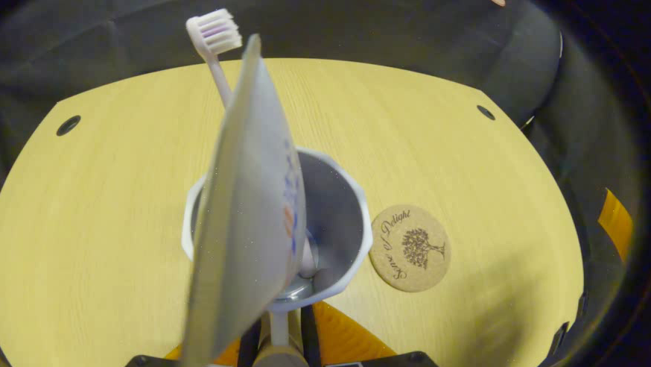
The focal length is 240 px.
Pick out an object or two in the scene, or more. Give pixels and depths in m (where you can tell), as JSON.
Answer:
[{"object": "toothpaste tube", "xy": [243, 226]}, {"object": "cup", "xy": [344, 226]}, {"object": "toothbrush", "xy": [214, 39]}, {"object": "wooden desktop", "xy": [94, 226], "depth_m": 0.154}]

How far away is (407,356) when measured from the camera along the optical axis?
66 mm

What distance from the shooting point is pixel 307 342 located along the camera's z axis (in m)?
0.083

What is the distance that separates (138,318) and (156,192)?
143mm

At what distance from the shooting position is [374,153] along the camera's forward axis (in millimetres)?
287

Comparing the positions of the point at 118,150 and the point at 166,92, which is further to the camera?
the point at 166,92

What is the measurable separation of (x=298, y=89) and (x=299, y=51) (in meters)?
0.178

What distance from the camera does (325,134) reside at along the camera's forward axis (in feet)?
0.962

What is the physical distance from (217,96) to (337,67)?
25.7cm

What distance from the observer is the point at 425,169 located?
0.292 m

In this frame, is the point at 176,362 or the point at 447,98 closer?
the point at 176,362

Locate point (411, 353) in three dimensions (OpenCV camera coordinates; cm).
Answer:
(4.0, 7.4, 6.8)

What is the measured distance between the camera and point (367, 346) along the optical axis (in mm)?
80

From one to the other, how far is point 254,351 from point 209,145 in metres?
0.242

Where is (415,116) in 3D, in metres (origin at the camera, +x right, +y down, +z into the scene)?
(0.156, -0.128, 0.371)

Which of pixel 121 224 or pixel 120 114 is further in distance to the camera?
pixel 120 114

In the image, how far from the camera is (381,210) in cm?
23.7

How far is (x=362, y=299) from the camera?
0.179 m
